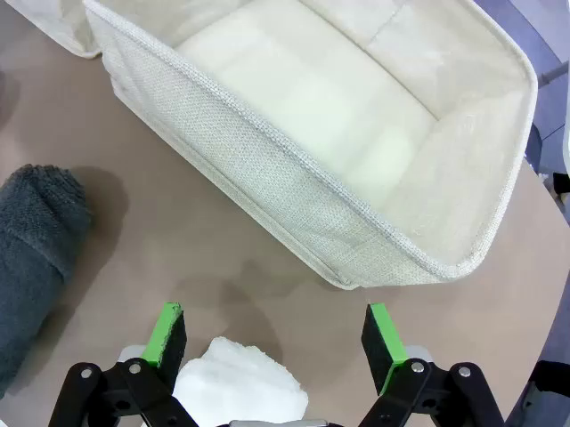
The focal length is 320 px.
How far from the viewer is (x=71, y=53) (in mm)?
228

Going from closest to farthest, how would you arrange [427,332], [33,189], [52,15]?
1. [33,189]
2. [52,15]
3. [427,332]

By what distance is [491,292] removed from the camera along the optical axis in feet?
0.93

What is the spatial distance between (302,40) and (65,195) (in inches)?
9.37

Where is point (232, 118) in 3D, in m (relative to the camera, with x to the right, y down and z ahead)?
(-0.023, -0.044, 0.135)

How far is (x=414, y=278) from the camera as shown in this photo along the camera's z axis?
0.14 meters

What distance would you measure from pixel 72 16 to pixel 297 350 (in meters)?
0.33

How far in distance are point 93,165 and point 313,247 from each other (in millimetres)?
185

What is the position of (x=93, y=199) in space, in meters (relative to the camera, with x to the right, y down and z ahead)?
(-0.152, -0.016, 0.222)

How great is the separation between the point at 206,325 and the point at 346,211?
5.97 inches

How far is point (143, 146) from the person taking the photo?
235 millimetres

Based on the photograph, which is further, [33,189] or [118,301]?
[118,301]

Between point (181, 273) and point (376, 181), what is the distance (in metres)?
0.17

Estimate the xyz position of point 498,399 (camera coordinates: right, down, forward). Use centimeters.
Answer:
(24.8, 21.1, 27.6)

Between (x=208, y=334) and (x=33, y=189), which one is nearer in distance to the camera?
(x=33, y=189)

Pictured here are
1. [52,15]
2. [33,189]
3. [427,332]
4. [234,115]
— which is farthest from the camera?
[427,332]

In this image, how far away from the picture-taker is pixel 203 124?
0.512ft

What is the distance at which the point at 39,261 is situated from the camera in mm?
155

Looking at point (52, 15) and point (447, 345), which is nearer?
point (52, 15)

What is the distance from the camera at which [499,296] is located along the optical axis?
0.937 feet

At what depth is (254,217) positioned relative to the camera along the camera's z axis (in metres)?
0.24

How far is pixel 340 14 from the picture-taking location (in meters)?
0.27

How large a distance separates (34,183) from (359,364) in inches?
10.90
